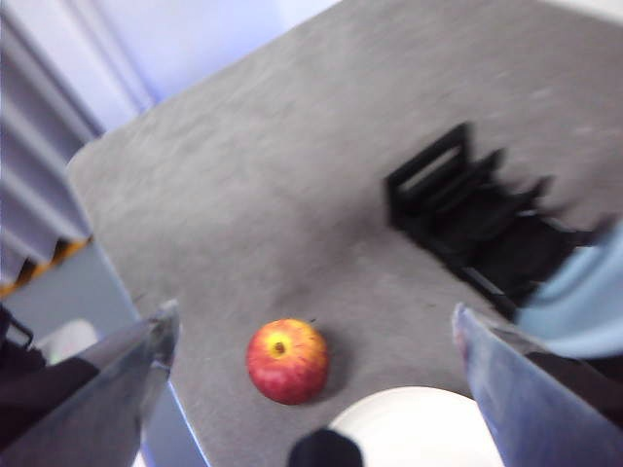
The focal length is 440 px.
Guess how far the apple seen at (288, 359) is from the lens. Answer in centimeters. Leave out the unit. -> 38
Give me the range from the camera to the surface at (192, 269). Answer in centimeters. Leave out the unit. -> 53
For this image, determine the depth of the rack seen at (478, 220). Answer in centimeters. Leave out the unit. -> 47
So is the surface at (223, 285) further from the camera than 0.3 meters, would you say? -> yes
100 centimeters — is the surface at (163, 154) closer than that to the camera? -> yes
